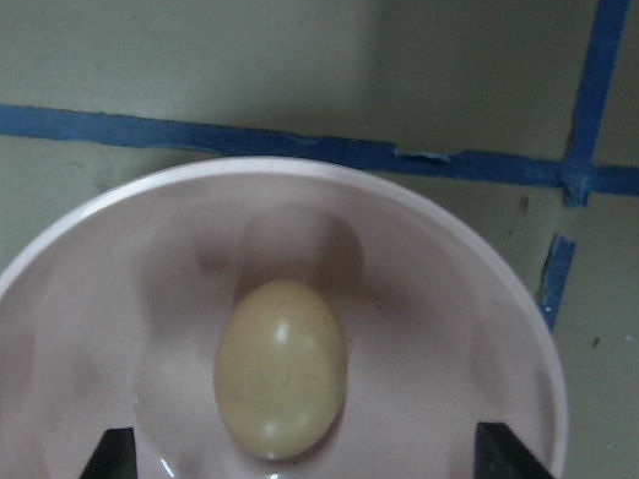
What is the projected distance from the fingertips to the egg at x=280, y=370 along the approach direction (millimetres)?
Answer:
10 millimetres.
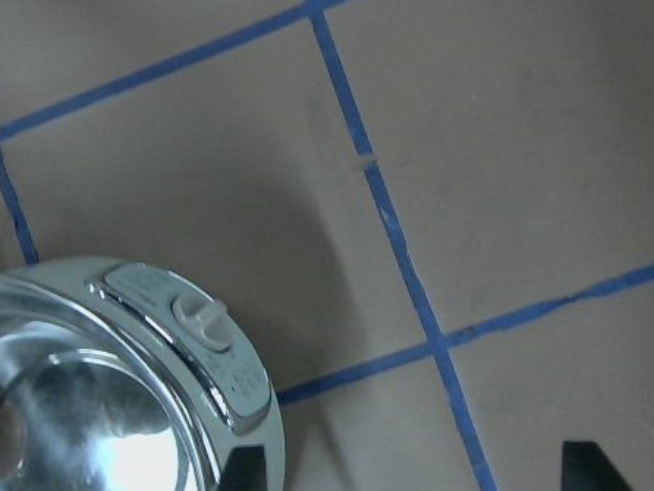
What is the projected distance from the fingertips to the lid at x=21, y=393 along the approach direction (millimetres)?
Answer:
259 millimetres.
